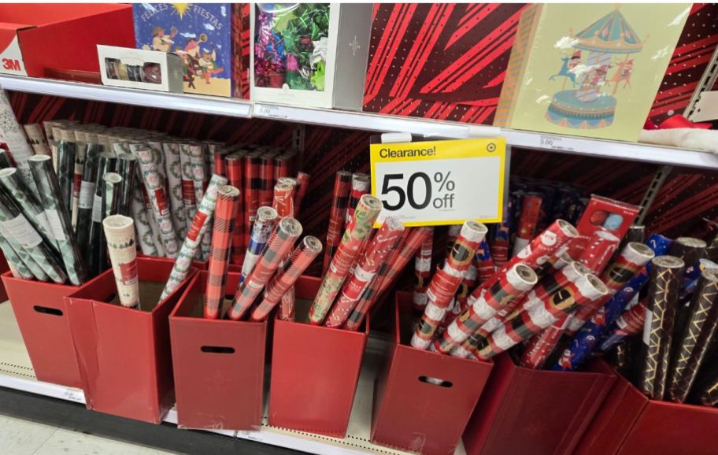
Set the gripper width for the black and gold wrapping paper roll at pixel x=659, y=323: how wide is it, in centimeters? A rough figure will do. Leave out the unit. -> 5
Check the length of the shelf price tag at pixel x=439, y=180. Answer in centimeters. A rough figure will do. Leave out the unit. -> 28
